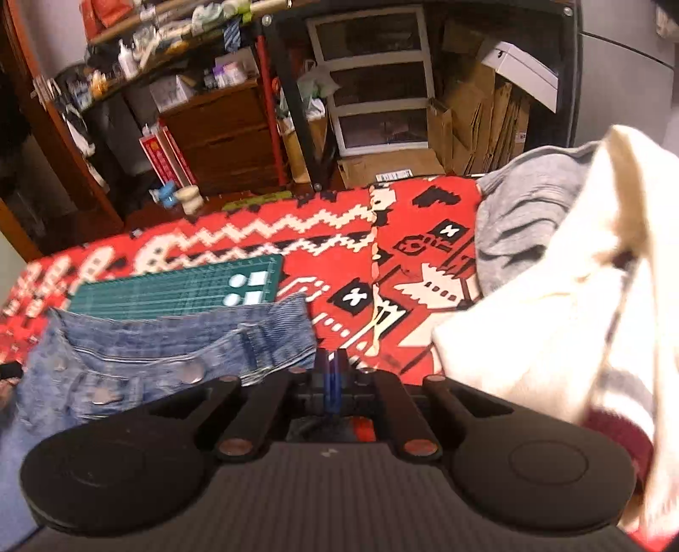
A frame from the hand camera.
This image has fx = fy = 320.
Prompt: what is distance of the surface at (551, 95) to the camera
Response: 703 mm

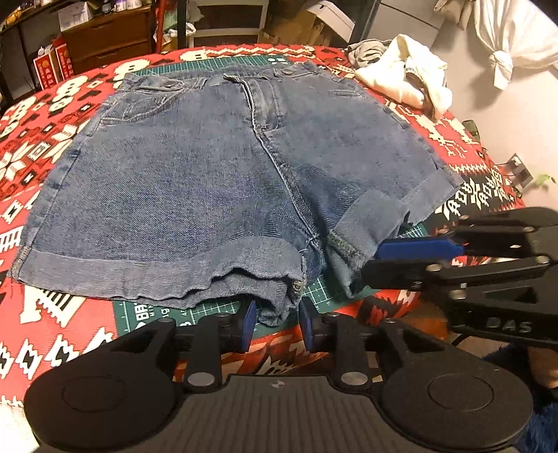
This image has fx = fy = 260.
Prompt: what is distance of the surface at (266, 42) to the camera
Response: 1182 mm

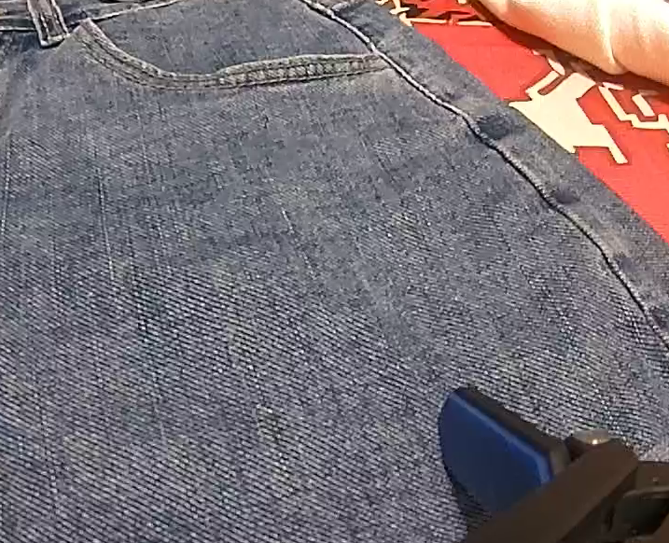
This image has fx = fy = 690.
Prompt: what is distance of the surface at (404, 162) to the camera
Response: 215 mm

